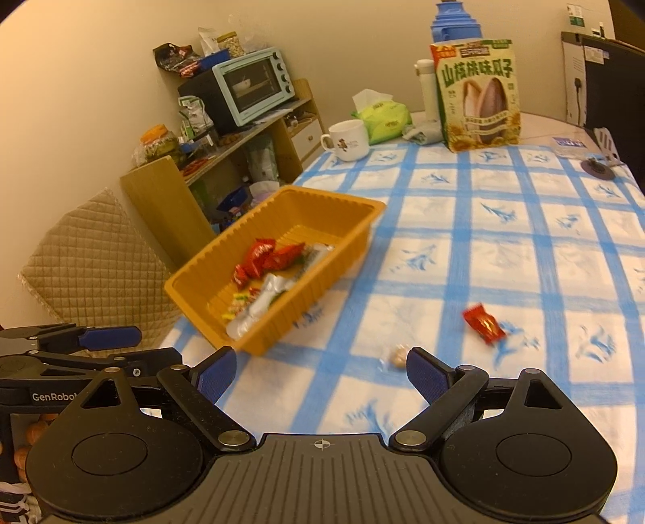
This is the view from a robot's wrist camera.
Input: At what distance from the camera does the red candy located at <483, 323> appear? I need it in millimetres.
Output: 265 millimetres
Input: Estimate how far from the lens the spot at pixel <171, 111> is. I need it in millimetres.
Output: 1064 millimetres
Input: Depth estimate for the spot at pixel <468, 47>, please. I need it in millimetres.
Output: 397 millimetres
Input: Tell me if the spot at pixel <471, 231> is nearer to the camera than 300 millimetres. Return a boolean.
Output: false
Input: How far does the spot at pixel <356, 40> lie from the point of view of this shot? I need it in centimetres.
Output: 101.1 centimetres
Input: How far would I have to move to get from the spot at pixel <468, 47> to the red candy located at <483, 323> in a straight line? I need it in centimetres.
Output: 51.8 centimetres
